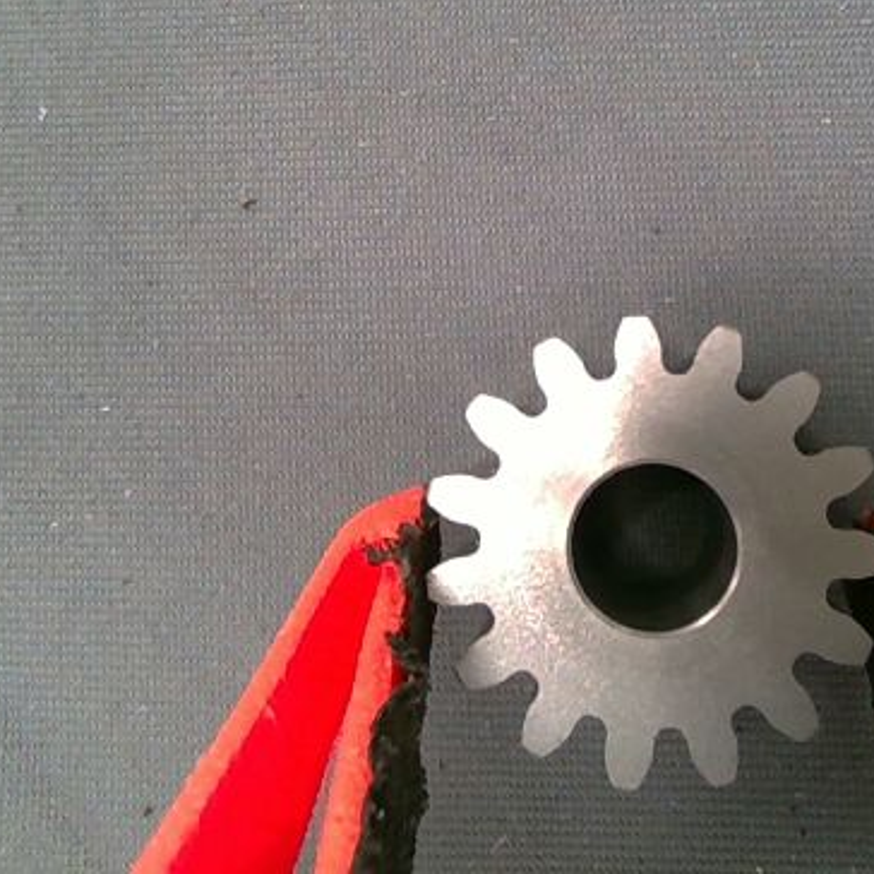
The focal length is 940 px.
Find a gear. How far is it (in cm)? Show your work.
Pixel: (654, 651)
Endpoints: (610, 378), (721, 783)
Apparent size = sqrt((721 - 610)^2 + (783 - 378)^2) = 420 px
Physical size: about 3.5 cm
Distance from the camera = focal length * physical size / apparent size = 940 * 3.5 / 420 = 7.8 cm
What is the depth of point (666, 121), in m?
0.11
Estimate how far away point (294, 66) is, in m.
0.12
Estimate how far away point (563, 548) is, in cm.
8.1
